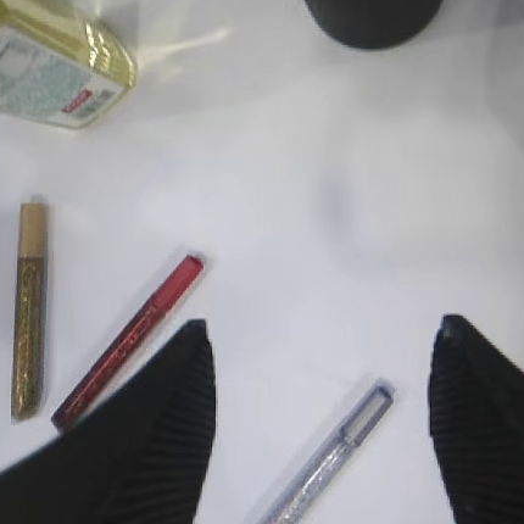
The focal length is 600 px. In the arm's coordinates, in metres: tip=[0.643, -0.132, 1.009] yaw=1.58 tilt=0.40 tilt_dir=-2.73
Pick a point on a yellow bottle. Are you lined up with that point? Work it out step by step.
Yellow bottle: at (17, 51)
Going straight down, the gripper lands at: (373, 232)
Error right in the picture ≈ -0.146 m
Error up in the picture ≈ 0.083 m
Picture right, in the arm's axes = (cos(yaw), sin(yaw)) = (cos(1.58), sin(1.58)) = (-0.009, 1.000)
Picture up, in the arm's axes = (-sin(yaw), cos(yaw)) = (-1.000, -0.009)
Move = error right · picture right + error up · picture up = -0.146 · (-0.009, 1.000) + 0.083 · (-1.000, -0.009) = (-0.082, -0.147) m
Goal = tip + move = (0.643, -0.132) + (-0.082, -0.147) = (0.561, -0.279) m
Length of the move = √((-0.082)² + (-0.147)²) = 0.168 m
Lined up (within 0.02 m)? 0.168 ≥ 0.02, so no
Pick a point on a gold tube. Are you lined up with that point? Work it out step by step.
Gold tube: at (33, 240)
Going straight down, the gripper lands at: (373, 232)
Error right in the picture ≈ -0.199 m
Error up in the picture ≈ -0.007 m
Picture right, in the arm's axes = (cos(yaw), sin(yaw)) = (cos(1.58), sin(1.58)) = (-0.009, 1.000)
Picture up, in the arm's axes = (-sin(yaw), cos(yaw)) = (-1.000, -0.009)
Move = error right · picture right + error up · picture up = -0.199 · (-0.009, 1.000) + (-0.007) · (-1.000, -0.009) = (0.009, -0.199) m
Goal = tip + move = (0.643, -0.132) + (0.009, -0.199) = (0.652, -0.331) m
Length of the move = √(0.009² + (-0.199)²) = 0.199 m
Lined up (within 0.02 m)? 0.199 ≥ 0.02, so no
